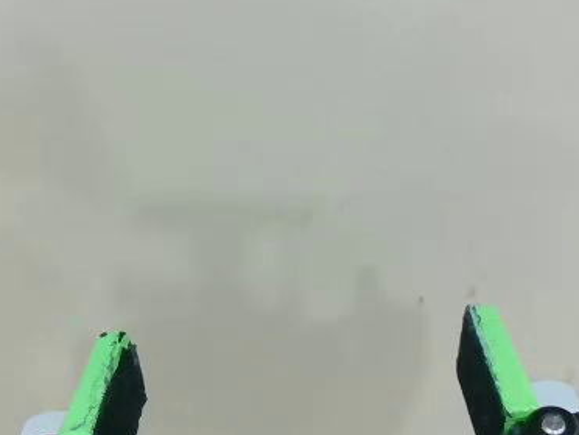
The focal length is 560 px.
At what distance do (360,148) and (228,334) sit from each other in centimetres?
10.6

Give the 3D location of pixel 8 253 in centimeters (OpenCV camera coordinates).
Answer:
(-12.6, 1.7, 23.2)

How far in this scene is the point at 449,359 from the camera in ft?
0.880

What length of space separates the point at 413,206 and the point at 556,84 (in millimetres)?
116

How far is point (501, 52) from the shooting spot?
282 mm

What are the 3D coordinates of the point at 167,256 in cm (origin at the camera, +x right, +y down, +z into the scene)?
(-5.4, 1.7, 24.6)

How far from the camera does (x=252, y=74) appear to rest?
25.7 cm

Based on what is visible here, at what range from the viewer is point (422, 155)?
0.887 feet

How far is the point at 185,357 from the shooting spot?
246 mm

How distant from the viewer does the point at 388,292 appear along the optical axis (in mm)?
264

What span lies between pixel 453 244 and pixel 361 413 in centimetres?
9.4

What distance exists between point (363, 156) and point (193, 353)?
12.0cm

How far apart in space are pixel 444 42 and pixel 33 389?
264 mm

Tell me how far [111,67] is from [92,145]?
3.8 cm

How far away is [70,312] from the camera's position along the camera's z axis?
0.776 feet

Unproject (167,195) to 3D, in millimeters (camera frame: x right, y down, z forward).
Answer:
(-54, -10, 247)

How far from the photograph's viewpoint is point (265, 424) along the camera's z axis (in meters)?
0.251

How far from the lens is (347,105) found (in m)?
0.264
